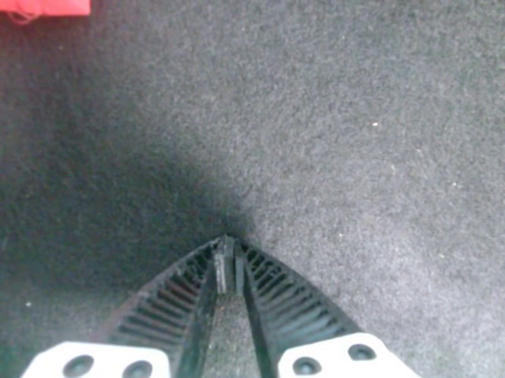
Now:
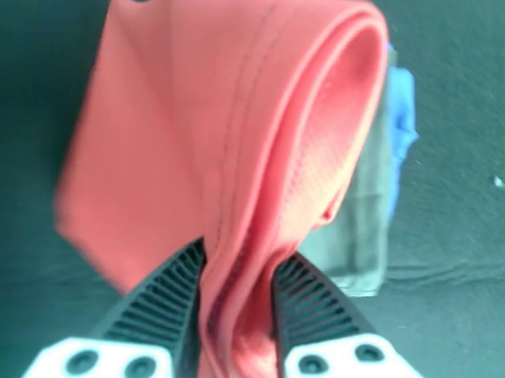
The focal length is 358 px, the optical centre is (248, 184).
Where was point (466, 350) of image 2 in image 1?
out of view
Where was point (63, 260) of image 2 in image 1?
out of view
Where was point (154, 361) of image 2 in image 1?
on the gripper
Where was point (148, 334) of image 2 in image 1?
on the gripper
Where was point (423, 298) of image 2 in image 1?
out of view
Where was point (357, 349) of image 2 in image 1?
on the gripper
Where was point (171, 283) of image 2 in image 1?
on the gripper
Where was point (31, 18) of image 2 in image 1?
out of view
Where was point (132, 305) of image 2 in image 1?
on the gripper
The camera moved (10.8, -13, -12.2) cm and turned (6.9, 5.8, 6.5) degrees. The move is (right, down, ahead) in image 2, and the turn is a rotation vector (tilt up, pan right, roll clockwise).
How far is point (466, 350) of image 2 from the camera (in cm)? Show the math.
Same point in image 1: out of view, so can't triangulate
Depth by eye ≈ 28.0 cm
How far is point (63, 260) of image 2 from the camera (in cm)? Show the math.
Same point in image 1: out of view, so can't triangulate
Depth by eye ≈ 23.6 cm
